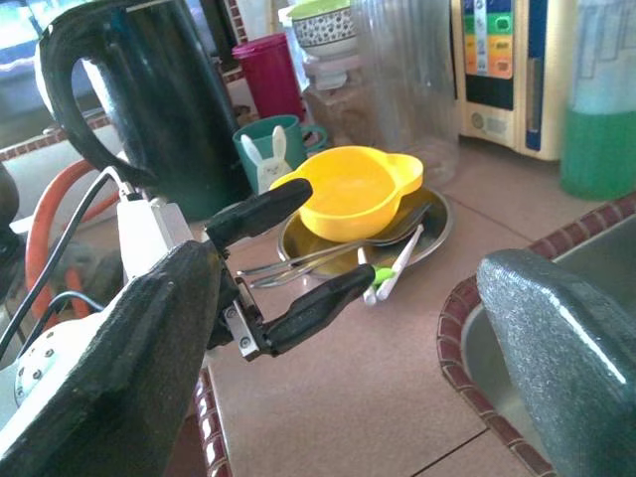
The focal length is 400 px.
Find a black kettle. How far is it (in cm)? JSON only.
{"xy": [162, 93], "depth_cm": 46.0}
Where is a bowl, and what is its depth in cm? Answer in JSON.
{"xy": [361, 183], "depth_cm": 41.4}
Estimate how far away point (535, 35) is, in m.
0.35
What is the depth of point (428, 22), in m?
0.37
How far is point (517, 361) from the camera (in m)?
0.09
